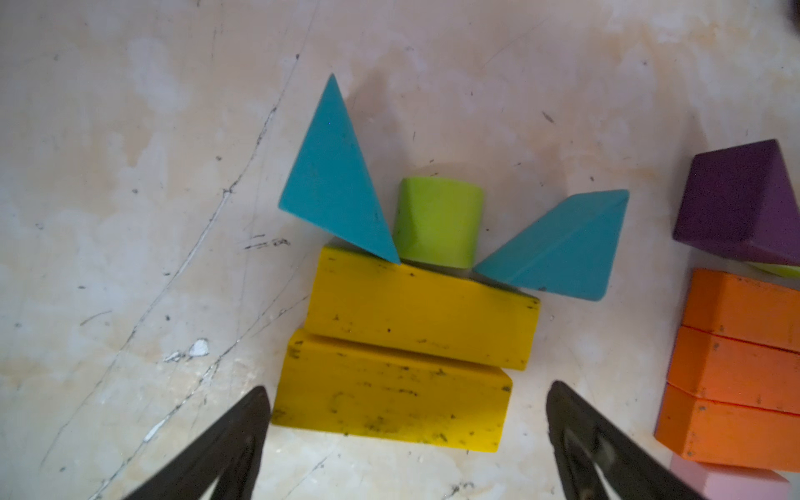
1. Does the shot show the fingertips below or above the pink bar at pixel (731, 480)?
above
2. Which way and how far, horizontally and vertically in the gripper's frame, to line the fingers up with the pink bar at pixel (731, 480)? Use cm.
right by 16.6 centimeters, down by 7.4 centimeters
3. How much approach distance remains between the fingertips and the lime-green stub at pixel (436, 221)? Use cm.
~3.5 centimeters
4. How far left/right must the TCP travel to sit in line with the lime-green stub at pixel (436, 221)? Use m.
right by 0.012 meters
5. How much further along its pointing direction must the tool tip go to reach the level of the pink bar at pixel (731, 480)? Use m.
~0.016 meters
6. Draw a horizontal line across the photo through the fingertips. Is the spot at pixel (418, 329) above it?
yes
